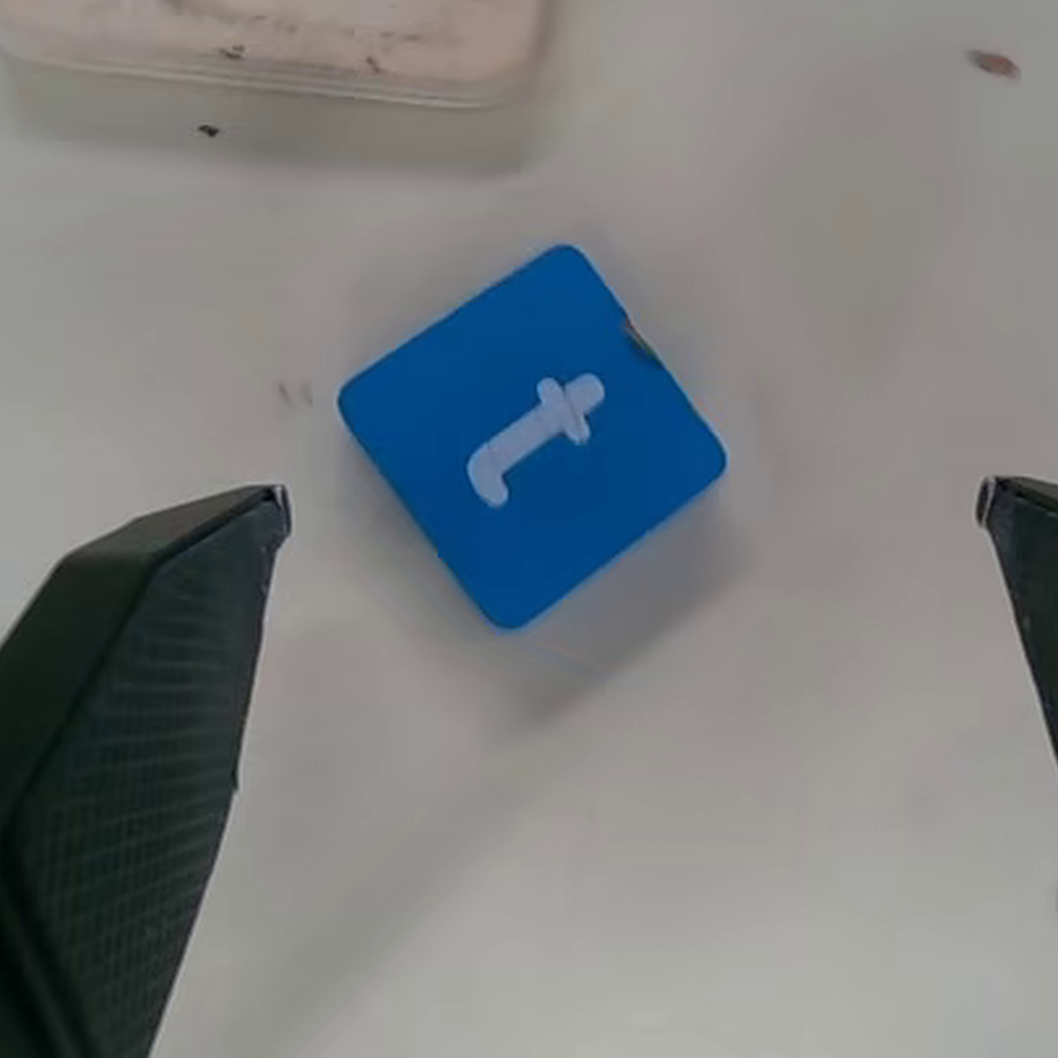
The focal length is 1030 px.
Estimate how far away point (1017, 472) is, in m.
0.133
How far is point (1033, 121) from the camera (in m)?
0.141
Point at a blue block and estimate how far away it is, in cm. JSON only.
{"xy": [527, 426], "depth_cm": 11.7}
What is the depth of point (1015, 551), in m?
0.098
